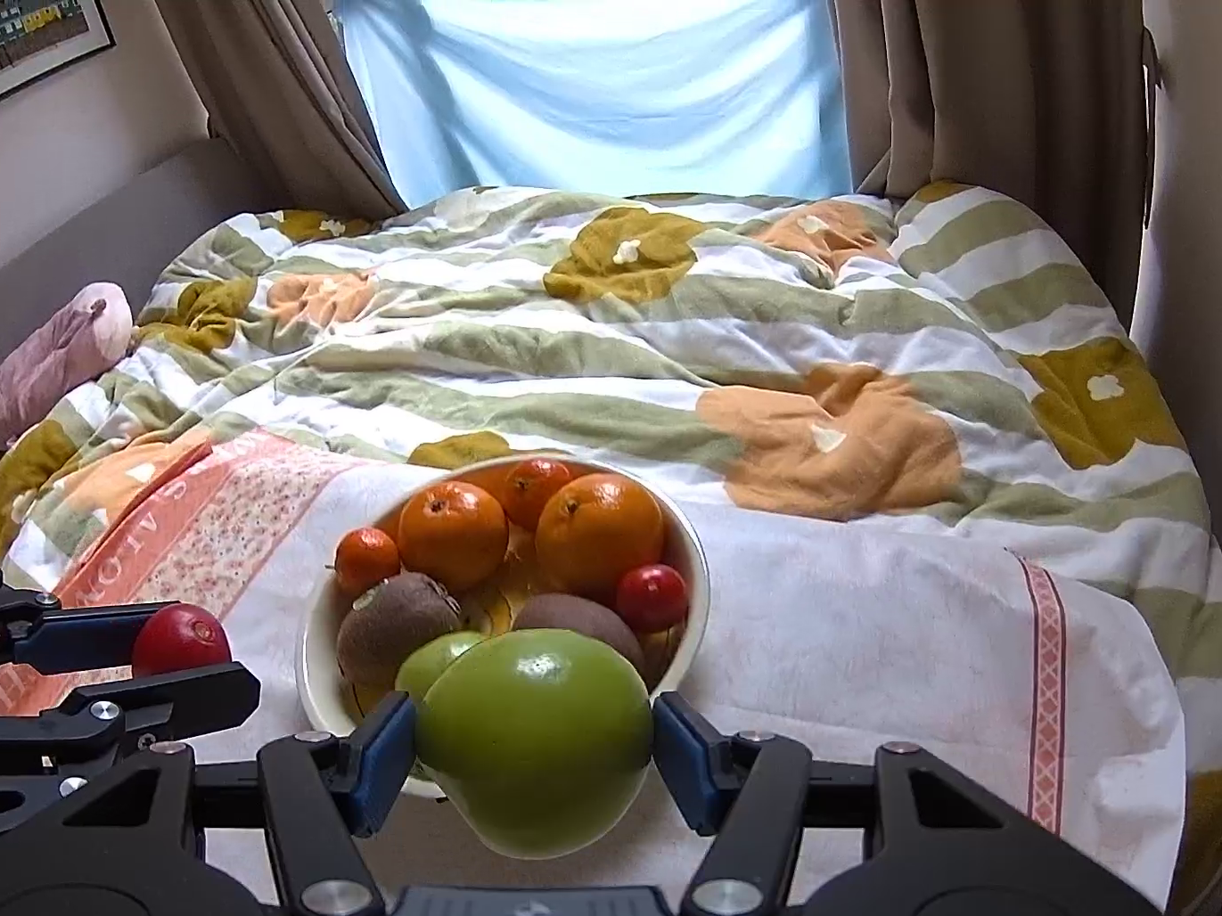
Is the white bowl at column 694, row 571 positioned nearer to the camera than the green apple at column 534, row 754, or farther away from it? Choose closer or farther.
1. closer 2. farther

2

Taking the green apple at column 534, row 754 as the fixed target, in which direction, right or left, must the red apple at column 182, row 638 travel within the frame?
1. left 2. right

2

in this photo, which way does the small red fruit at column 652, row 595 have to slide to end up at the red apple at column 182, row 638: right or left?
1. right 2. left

2

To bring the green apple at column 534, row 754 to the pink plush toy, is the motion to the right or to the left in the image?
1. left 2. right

1

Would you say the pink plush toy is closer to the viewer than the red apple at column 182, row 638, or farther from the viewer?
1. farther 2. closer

1

